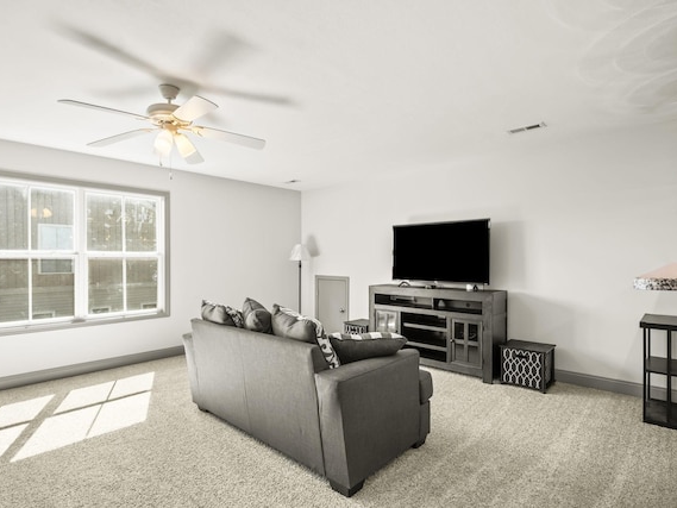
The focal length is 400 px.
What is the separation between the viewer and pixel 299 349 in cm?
231

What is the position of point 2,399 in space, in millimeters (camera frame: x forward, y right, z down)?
(3636, -3088, 1335)

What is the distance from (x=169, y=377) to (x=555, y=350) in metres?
4.05

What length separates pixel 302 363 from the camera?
7.51 feet

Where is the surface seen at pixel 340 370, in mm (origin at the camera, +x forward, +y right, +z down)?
(2274, 11, 658)

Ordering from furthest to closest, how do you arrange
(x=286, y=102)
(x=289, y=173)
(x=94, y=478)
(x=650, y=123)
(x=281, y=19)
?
(x=289, y=173)
(x=650, y=123)
(x=286, y=102)
(x=94, y=478)
(x=281, y=19)

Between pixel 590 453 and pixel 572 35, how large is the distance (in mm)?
2524

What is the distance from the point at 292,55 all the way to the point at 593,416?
3.47 meters

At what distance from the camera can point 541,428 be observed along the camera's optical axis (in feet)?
9.93

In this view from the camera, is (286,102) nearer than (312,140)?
Yes

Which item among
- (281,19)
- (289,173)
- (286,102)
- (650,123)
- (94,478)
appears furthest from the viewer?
(289,173)

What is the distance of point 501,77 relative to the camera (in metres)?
2.64

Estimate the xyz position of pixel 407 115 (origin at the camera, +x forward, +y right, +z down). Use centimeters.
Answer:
(334, 57, -114)

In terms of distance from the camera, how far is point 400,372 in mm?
2527

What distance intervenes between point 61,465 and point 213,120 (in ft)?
8.85

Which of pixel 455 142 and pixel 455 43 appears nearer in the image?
pixel 455 43

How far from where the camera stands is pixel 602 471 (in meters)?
2.43

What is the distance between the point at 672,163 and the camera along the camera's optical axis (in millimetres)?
3570

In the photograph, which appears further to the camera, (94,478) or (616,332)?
(616,332)

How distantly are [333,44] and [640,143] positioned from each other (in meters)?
3.15

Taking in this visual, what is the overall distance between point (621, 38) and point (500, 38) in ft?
2.09

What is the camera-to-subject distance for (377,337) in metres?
2.63

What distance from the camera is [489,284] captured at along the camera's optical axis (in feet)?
15.3
